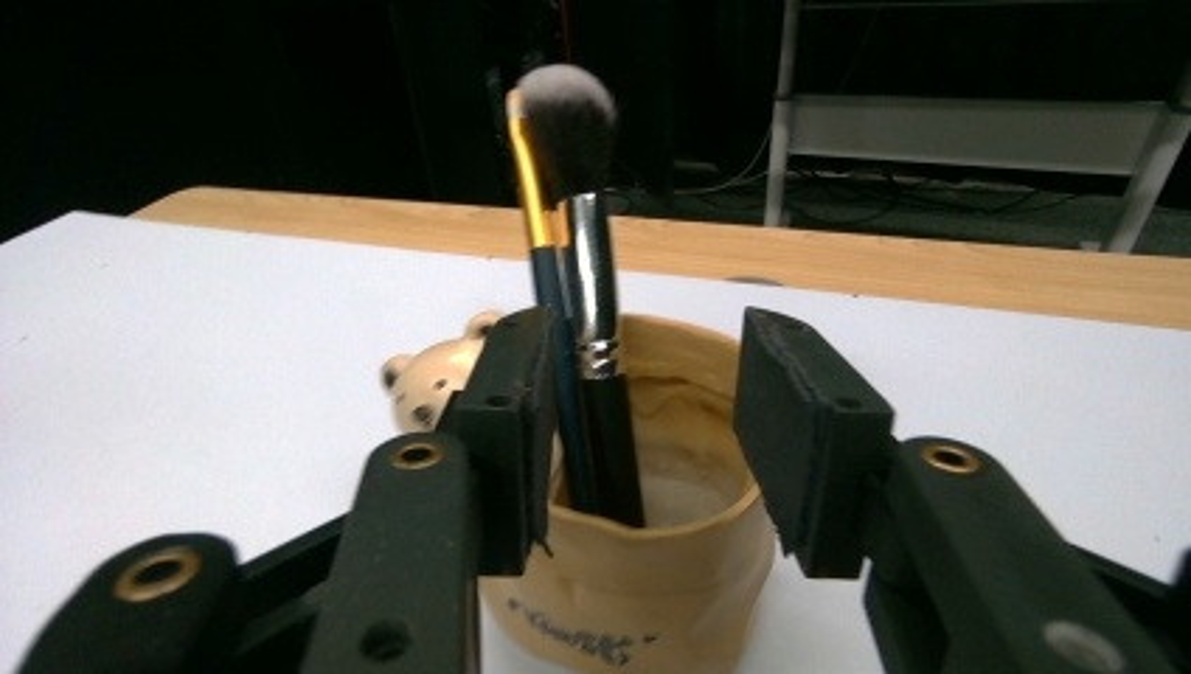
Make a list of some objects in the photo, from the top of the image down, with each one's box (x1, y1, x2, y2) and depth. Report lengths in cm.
black makeup brush: [520, 65, 643, 528]; 15.2 cm
black makeup brush: [506, 90, 598, 514]; 15.0 cm
beige bear cup: [480, 315, 775, 674]; 12.1 cm

